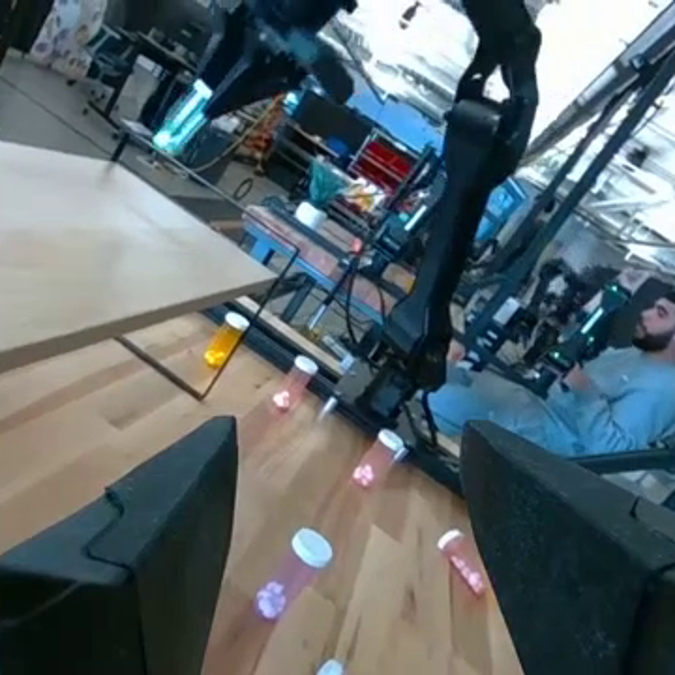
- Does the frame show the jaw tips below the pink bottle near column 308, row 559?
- No
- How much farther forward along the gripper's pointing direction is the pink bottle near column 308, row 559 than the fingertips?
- Around 8.2 inches
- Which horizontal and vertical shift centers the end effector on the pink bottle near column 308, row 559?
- Left by 0.4 inches, down by 7.7 inches
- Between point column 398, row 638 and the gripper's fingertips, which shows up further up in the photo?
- The gripper's fingertips
